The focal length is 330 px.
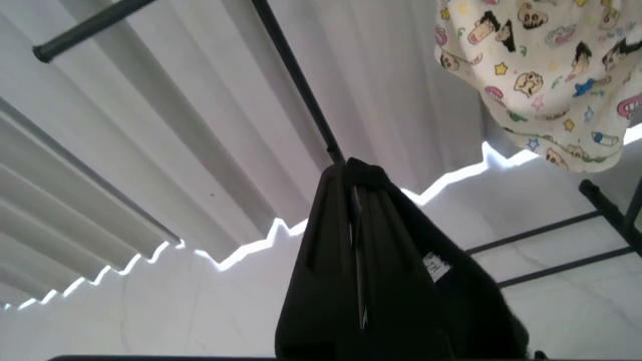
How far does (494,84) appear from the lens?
0.59m

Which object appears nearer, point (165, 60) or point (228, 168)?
point (165, 60)

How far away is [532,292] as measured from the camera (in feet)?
3.28

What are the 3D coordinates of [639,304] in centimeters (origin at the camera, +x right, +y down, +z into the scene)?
(89.4, 33.3, 89.8)

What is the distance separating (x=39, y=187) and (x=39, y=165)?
116mm

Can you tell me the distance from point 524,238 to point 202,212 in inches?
46.39

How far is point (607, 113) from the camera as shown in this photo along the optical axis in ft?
1.56

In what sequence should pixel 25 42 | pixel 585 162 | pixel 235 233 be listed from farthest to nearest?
pixel 235 233
pixel 25 42
pixel 585 162

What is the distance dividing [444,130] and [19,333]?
7.304 ft

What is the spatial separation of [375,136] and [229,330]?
3.010 feet

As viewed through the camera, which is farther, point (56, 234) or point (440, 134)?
point (56, 234)

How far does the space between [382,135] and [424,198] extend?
35.6cm

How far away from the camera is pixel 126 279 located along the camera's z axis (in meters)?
1.59

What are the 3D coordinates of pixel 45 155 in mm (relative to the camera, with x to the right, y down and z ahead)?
(-970, -103, 1131)

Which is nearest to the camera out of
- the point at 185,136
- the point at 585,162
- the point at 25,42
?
the point at 585,162

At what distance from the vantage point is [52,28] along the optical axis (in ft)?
2.52

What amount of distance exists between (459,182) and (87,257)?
1749 mm

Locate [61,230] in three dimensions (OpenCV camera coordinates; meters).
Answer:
(-1.134, 0.200, 1.409)

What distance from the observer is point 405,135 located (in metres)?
1.09

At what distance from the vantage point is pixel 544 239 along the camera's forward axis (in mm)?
1069

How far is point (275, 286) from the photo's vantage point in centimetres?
129.6

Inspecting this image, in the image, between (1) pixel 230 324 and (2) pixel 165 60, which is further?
(1) pixel 230 324

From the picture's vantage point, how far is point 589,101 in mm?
491
